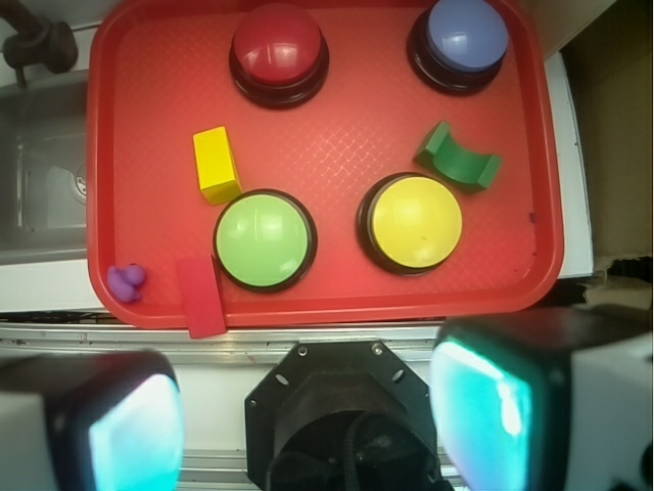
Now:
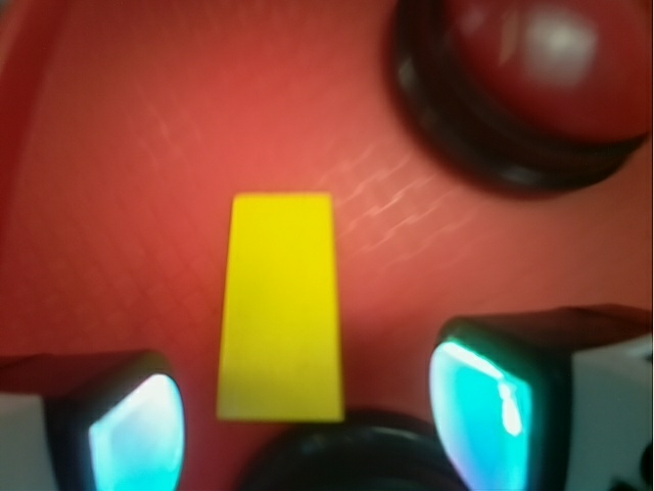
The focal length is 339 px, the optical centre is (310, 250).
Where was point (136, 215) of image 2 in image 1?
[163, 147]
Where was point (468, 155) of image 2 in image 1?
[268, 96]
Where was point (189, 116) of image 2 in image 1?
[173, 109]
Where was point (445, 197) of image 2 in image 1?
[267, 113]
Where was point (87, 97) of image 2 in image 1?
[134, 112]
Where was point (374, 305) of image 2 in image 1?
[252, 155]
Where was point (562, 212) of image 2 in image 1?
[312, 107]
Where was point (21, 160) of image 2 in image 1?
[114, 140]
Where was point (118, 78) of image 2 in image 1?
[144, 103]
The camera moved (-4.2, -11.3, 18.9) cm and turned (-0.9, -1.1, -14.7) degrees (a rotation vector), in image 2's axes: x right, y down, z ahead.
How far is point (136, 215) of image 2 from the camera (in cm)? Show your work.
In image 1: (163, 147)
Lens distortion: small
With the camera's turn undone = (163, 147) rotated by (0.9, 1.1, 14.7) degrees = (201, 109)
Disparity in y = 109 - 215 = -106 px
Pixels from centre = 109 - 250 = -141 px
Depth = (focal length · move down - pixels from centre · move ahead) / disparity = (339 · (-11.3) - (-141) · 18.9) / (-106) = (-3830.7 - (-2664.9)) / (-106) = -1165.8 / (-106) = 11.0 cm
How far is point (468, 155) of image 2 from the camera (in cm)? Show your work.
In image 1: (268, 96)
Lens distortion: small
With the camera's turn undone = (268, 96) rotated by (0.9, 1.1, 14.7) degrees = (316, 85)
Disparity in x = 316 - 468 = -152 px
Pixels from centre = 316 - 310 = 6 px
Depth = (focal length · move right - pixels from centre · move ahead) / disparity = (339 · (-4.2) - 6 · 18.9) / (-152) = (-1423.8 - 113.4) / (-152) = -1537.2 / (-152) = 10.1 cm
